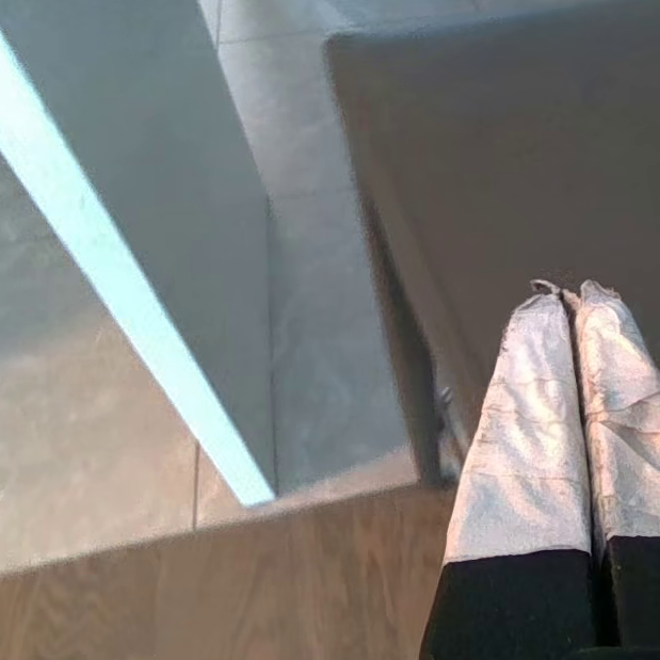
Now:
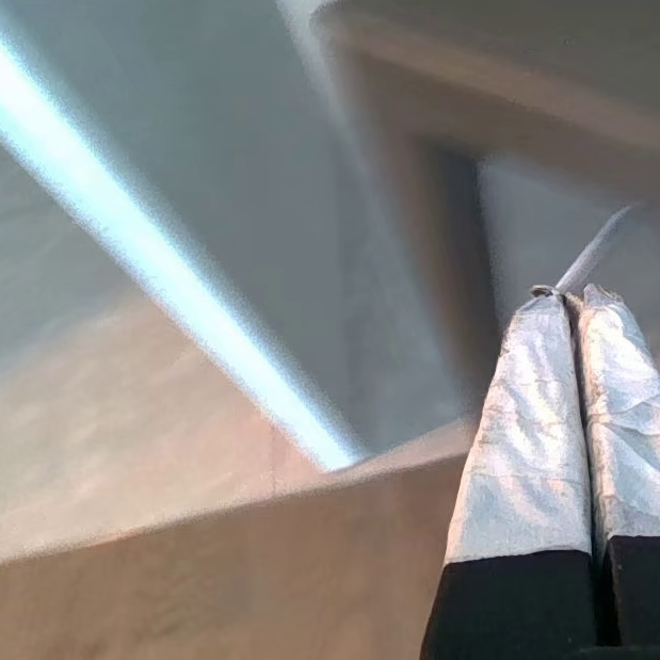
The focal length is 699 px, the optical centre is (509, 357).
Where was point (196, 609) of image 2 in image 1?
[100, 640]
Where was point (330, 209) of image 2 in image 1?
[258, 264]
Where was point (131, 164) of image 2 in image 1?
[99, 194]
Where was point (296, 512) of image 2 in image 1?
[210, 545]
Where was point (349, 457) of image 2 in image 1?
[264, 493]
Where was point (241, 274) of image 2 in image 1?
[180, 304]
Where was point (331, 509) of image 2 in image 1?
[244, 541]
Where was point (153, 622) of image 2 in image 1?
[52, 654]
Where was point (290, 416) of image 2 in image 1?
[213, 444]
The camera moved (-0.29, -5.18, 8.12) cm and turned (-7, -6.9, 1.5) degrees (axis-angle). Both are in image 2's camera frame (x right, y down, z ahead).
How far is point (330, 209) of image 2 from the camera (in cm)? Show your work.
Match in image 1: (258, 264)
Lens distortion: small
Without the rotation = (258, 264) rotated by (7, 6.9, -1.5) degrees = (342, 186)
Disparity in y = 186 - 209 = -23 px
Pixels from centre = 186 - 357 = -171 px
Depth = (focal length * move down - pixels from centre * move ahead) / disparity = (699 * (-5.18) - (-171) * 8.12) / (-23) = (-3620.82 - (-1388.52)) / (-23) = -2232.3 / (-23) = 97.1 cm
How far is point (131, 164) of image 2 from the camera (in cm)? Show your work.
Match in image 1: (99, 194)
Lens distortion: small
Without the rotation = (99, 194) rotated by (7, 6.9, -1.5) degrees = (188, 124)
Disparity in x = 188 - 131 = 57 px
Pixels from centre = 188 - 509 = -321 px
Depth = (focal length * move right - pixels from centre * move ahead) / disparity = (699 * (-0.29) - (-321) * 8.12) / 57 = (-202.71 - (-2606.52)) / 57 = 2403.81 / 57 = 42.2 cm
